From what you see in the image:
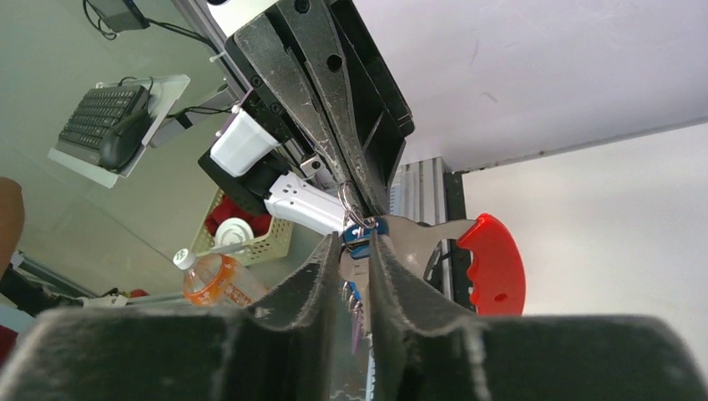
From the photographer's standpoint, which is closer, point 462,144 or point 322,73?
point 322,73

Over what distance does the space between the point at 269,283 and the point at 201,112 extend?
1.193 ft

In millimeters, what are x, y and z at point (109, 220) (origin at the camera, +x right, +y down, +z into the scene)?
(-982, 81, 1417)

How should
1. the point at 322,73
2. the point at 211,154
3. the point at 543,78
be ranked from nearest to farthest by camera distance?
the point at 322,73
the point at 211,154
the point at 543,78

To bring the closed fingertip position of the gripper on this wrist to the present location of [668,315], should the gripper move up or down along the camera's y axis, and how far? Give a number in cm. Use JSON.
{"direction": "down", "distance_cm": 12.3}

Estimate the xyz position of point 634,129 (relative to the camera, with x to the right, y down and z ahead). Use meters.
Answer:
(0.521, -0.134, 0.667)

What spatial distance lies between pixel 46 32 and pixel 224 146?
70.6 centimetres

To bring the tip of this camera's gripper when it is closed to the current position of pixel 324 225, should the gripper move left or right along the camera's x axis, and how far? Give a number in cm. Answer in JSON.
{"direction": "left", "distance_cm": 4.4}

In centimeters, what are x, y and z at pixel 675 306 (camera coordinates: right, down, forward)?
(39.1, 12.9, 43.7)

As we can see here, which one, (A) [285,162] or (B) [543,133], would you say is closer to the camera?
(A) [285,162]

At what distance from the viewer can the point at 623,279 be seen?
1.575 ft

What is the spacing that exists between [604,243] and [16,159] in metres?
1.630

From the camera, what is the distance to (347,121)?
0.168m

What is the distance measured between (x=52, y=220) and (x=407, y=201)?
1522 millimetres

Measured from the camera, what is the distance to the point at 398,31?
0.594 metres

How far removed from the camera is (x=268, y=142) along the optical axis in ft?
1.317

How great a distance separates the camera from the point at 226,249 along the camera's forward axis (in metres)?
0.741

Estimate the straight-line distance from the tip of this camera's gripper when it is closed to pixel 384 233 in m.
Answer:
0.015

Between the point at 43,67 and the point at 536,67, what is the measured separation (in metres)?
1.119

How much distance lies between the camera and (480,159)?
0.766 metres

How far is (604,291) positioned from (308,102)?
0.498 meters

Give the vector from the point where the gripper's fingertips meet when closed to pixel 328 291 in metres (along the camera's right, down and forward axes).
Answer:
(-0.006, 0.006, -0.058)

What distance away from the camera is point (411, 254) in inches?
6.35

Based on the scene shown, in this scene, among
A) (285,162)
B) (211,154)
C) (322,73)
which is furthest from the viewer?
(285,162)

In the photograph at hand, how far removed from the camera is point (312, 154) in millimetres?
232

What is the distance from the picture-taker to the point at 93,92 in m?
0.722

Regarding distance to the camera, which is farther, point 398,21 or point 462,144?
point 462,144
